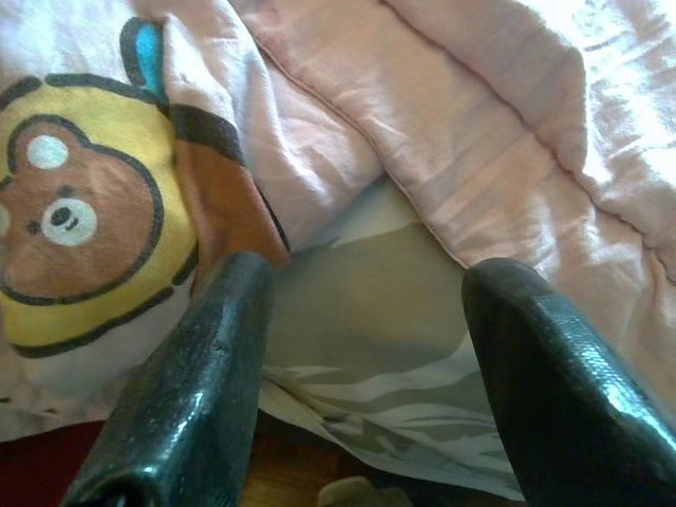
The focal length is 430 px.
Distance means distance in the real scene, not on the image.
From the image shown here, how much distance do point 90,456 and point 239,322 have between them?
2.7 cm

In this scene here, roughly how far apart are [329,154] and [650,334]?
0.426 feet

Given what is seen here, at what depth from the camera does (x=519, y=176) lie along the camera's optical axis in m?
0.155

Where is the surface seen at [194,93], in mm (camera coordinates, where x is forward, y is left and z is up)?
(129, 44, 49)

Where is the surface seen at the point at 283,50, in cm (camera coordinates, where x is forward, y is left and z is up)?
(15.3, 2.0, 7.3)

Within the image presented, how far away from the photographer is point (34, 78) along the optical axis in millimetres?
122

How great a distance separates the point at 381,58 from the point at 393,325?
10.5 cm

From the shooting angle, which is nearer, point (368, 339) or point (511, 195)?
point (511, 195)

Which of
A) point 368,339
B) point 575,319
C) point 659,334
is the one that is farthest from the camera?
point 368,339

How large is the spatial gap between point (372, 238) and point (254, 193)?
53 mm

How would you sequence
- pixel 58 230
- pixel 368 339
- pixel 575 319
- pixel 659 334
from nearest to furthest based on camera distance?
pixel 575 319 → pixel 58 230 → pixel 659 334 → pixel 368 339

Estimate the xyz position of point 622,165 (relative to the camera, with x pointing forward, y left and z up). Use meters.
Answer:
(0.150, -0.102, 0.031)

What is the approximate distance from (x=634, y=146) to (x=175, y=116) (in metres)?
0.158

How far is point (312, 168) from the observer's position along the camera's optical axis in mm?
144

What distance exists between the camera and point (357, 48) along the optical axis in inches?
6.14

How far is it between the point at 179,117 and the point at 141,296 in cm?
5.5

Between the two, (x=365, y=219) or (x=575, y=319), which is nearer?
(x=575, y=319)

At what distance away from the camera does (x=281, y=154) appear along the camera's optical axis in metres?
0.138

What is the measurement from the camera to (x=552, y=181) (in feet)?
0.504

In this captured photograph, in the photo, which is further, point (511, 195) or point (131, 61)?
point (511, 195)

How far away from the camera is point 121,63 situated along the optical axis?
0.424ft

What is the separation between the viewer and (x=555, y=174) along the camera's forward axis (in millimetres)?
154

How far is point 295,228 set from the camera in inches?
5.83
